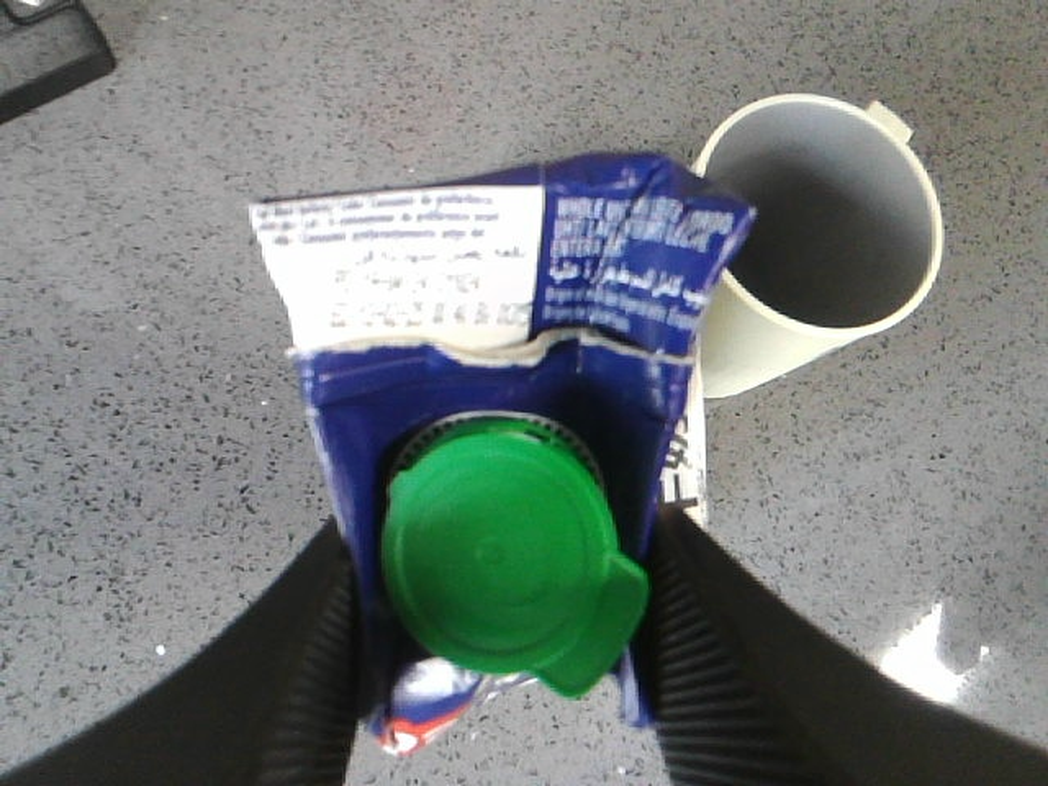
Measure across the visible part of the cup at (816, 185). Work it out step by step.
Physical span ~ 8.6 cm
Opposite edges: (813, 96), (824, 353)
Span in the image = sqrt((824 - 813)**2 + (353 - 96)**2) = 257 px
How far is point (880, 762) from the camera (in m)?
0.064
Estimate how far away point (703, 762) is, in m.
0.088
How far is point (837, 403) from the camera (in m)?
0.342
